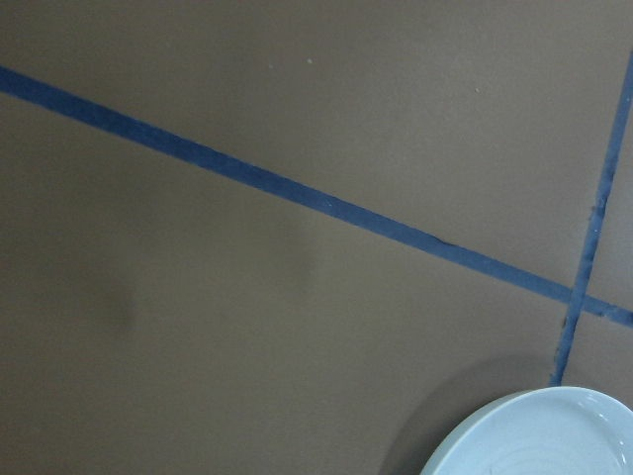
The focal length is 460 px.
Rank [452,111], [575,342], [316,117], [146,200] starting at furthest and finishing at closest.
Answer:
[575,342]
[452,111]
[316,117]
[146,200]

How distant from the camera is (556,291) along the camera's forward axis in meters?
0.271

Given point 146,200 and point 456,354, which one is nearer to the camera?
point 146,200

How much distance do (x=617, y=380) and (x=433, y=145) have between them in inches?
7.51

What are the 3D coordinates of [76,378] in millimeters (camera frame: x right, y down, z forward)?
(-104, 60, 199)

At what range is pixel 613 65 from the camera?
281mm

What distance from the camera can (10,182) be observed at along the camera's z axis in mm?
191

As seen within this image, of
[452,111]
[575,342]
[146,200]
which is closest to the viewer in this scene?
[146,200]

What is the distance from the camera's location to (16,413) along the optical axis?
193 mm

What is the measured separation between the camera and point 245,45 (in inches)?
8.56

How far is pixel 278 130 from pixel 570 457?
0.827ft

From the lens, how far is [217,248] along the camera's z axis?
21.5 cm

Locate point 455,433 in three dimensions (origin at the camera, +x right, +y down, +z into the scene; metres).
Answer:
(0.072, 0.101, 0.241)

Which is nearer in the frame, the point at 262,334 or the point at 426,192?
the point at 262,334

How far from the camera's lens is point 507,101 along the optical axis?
25.9 centimetres

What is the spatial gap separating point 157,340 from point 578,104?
26.9cm

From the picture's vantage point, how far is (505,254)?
26.1 centimetres

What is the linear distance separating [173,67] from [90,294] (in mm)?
107

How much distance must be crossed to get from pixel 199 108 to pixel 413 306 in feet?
0.480

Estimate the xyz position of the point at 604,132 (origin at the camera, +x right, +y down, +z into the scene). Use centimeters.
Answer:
(17.6, -6.6, 28.0)

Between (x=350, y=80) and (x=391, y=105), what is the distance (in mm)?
25

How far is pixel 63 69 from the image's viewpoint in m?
0.196

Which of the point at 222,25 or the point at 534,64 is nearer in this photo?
the point at 222,25
